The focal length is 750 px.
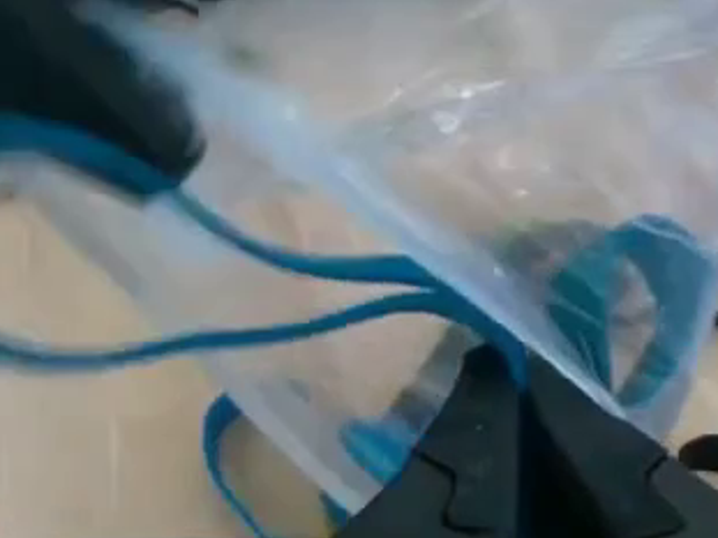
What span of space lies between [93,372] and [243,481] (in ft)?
0.24

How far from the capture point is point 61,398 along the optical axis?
28.6 centimetres

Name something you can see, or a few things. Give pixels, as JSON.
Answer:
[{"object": "blue rubber band", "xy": [273, 266]}]

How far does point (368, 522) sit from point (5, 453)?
0.25 metres

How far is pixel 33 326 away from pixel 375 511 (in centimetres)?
27.2

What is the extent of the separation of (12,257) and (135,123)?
24.7 centimetres

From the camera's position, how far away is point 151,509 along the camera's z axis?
260mm

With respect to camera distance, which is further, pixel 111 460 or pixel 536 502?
pixel 111 460

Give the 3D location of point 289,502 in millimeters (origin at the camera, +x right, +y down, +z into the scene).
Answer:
(-23, 80, 261)

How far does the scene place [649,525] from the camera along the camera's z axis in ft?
0.20

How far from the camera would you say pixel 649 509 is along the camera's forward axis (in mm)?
62

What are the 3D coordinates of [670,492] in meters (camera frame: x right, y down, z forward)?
(0.028, 0.020, 0.064)

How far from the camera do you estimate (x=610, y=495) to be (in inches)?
2.58

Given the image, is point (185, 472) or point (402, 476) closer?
point (402, 476)

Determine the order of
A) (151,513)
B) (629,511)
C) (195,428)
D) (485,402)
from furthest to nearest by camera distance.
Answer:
(195,428)
(151,513)
(485,402)
(629,511)

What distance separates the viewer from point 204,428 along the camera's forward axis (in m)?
0.28

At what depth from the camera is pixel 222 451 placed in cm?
27.3

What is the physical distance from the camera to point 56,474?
26.7 centimetres
